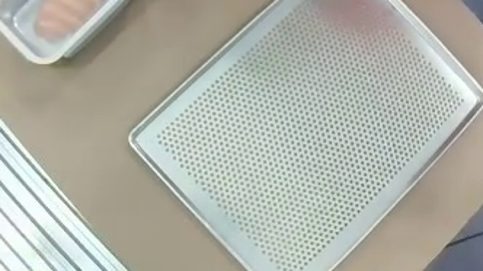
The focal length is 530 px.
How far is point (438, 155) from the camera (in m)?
0.671
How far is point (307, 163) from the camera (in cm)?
67.7
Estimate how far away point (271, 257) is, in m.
0.663
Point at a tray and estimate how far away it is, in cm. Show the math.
Pixel: (307, 126)
Edge pixels: (233, 39), (392, 207)
Size in pixels = sqrt((392 - 233)^2 + (207 - 39)^2) = 231 px
True size ≈ 30.8 cm
Depth = focal length * true size / size in pixels = 530 * 30.8 / 231 = 70.7 cm
